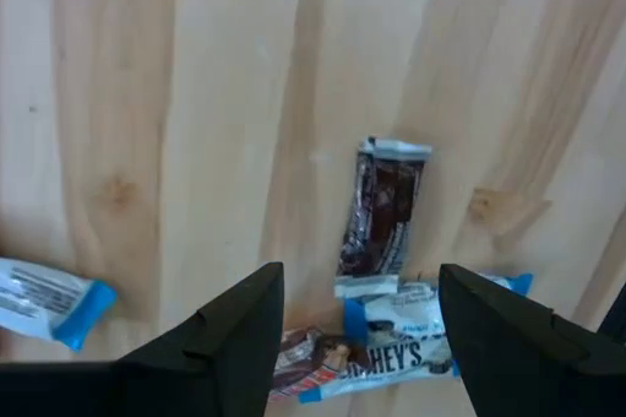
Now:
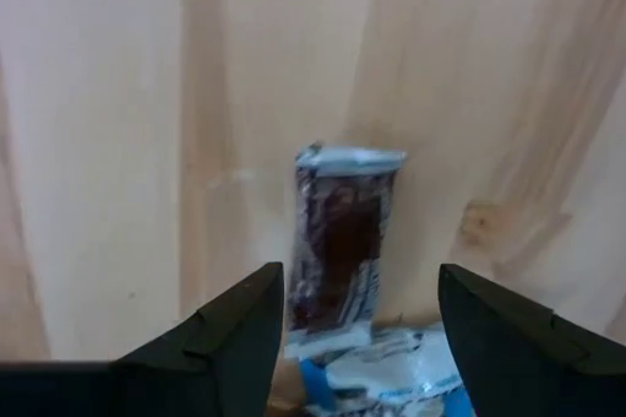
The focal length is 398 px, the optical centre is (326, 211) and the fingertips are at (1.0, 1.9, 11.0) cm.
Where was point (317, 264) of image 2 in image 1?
[365, 222]
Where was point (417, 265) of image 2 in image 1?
[437, 231]
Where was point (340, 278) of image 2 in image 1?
[380, 234]
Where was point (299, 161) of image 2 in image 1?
[360, 147]
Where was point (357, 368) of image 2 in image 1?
[387, 308]
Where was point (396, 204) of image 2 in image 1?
[424, 183]
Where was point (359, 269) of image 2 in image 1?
[395, 227]
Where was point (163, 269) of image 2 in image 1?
[251, 223]
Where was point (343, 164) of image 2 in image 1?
[390, 152]
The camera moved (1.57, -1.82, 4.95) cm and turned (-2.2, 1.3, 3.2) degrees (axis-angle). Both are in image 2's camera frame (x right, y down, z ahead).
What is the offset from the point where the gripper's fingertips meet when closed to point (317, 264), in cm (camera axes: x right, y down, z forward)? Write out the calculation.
Same point in image 1: (365, 222)
Lens distortion: small
Without the rotation = (365, 222) rotated by (2.2, -1.3, -3.2) degrees = (356, 205)
Parallax in y = 205 - 264 = -59 px
Pixels from centre = 205 - 211 = -6 px
Depth = (focal length * move down - pixels from centre * move ahead) / parallax = (398 * (-1.82) - (-6) * 4.95) / (-59) = (-724.36 - (-29.7)) / (-59) = -694.66 / (-59) = 11.8 cm
Right of the camera = (x - centre x) * depth / focal length = (317 - 326) * 11.8 / 398 = -0.3 cm
Down from the camera = (y - centre y) * depth / focal length = (264 - 211) * 11.8 / 398 = 1.6 cm
From the fingertips = (right, down, depth) - fingertips = (-0.3, 1.6, 11.8) - (1.0, 1.9, 11.0) = (-1.3, -0.3, 0.8) cm
Between the fingers? maybe
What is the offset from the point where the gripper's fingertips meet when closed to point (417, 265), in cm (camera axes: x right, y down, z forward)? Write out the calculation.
Same point in image 1: (437, 231)
Lens distortion: small
Without the rotation = (437, 231) rotated by (2.2, -1.3, -3.2) degrees = (428, 210)
Parallax in y = 210 - 265 = -55 px
Pixels from centre = 210 - 211 = -1 px
Depth = (focal length * move down - pixels from centre * move ahead) / parallax = (398 * (-1.82) - (-1) * 4.95) / (-55) = (-724.36 - (-4.95)) / (-55) = -719.41 / (-55) = 13.1 cm
Right of the camera = (x - centre x) * depth / focal length = (417 - 326) * 13.1 / 398 = 3.0 cm
Down from the camera = (y - centre y) * depth / focal length = (265 - 211) * 13.1 / 398 = 1.8 cm
From the fingertips = (right, down, depth) - fingertips = (3.0, 1.8, 13.1) - (1.0, 1.9, 11.0) = (2.0, -0.1, 2.1) cm
Between the fingers? no
